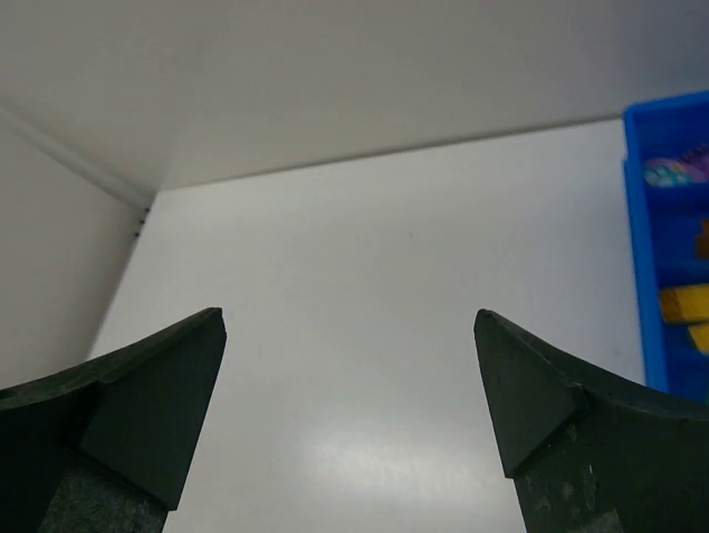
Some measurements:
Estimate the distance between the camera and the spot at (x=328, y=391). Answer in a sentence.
It's 21.4 inches away.
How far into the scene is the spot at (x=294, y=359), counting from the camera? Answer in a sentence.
I'd estimate 23.2 inches.
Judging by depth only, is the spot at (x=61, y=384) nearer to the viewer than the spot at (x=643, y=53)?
yes
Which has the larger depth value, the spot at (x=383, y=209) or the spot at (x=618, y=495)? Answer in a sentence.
The spot at (x=383, y=209) is the more distant one.
